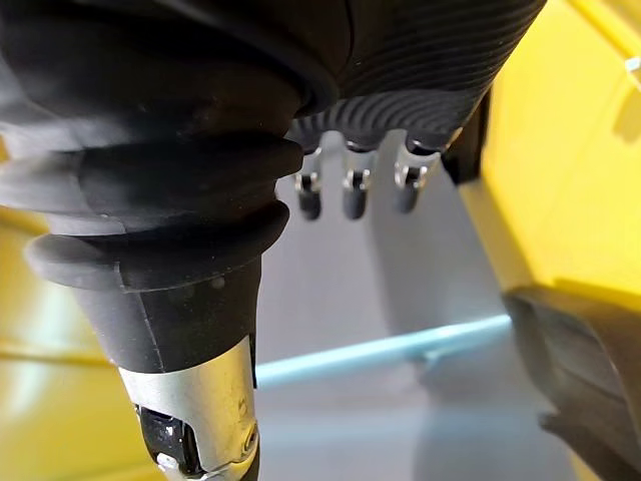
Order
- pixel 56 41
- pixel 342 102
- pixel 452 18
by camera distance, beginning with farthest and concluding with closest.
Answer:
pixel 342 102 → pixel 452 18 → pixel 56 41

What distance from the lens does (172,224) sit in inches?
2.24

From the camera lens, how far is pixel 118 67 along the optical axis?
0.04 m

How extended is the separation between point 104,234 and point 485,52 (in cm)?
9.2

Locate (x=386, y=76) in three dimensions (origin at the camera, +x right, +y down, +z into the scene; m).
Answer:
(0.019, -0.044, 0.076)

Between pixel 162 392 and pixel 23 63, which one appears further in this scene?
pixel 162 392

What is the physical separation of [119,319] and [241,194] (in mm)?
39

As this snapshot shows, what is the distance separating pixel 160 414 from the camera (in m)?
0.08

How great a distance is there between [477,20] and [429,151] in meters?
0.08

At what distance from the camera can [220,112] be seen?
1.93 inches

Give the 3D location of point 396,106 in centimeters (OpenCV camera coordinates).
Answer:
(2.5, -4.3, 8.8)

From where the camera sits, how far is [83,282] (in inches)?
2.24

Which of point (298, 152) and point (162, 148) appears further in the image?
point (298, 152)

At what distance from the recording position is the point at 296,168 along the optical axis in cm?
7.1

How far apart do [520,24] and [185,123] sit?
2.97 inches

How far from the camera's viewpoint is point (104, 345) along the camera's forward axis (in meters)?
0.07

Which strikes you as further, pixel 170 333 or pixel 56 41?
pixel 170 333

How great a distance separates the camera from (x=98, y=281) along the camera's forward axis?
0.06 m

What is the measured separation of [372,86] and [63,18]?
6.5cm

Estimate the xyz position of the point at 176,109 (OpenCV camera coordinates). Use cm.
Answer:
(-2.0, -2.1, 4.5)

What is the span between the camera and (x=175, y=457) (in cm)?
8.7

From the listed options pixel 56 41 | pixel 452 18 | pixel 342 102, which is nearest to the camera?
pixel 56 41
